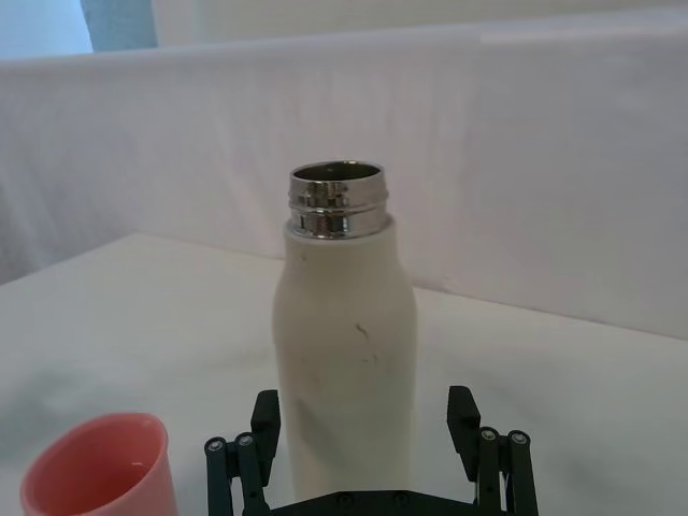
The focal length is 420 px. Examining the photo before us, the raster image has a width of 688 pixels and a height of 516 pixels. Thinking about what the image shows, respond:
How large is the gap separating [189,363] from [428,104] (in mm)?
371

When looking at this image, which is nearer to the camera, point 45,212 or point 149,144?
point 149,144

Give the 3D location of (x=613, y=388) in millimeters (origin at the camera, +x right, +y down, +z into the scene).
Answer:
(236, 110, 372)

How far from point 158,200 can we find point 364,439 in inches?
25.38

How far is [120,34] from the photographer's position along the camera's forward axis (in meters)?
0.97

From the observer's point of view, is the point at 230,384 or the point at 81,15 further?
the point at 81,15

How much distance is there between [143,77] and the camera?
24.72 inches

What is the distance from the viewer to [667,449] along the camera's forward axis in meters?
0.31

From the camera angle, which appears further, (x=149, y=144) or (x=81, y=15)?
(x=81, y=15)

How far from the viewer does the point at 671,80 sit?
0.35m

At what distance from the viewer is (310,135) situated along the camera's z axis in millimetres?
536

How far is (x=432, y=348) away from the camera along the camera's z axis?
0.44m

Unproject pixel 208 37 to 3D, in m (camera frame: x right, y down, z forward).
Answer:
(-0.223, -0.365, 0.672)

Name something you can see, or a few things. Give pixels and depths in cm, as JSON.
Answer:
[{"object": "thermos", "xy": [344, 354], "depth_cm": 19.2}, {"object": "cup lid", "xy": [97, 469], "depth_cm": 24.9}]

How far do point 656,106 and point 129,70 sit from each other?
0.68m

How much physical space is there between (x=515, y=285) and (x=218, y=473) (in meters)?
0.43

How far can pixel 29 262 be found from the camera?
104.8cm

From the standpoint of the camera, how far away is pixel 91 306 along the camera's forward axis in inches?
22.04
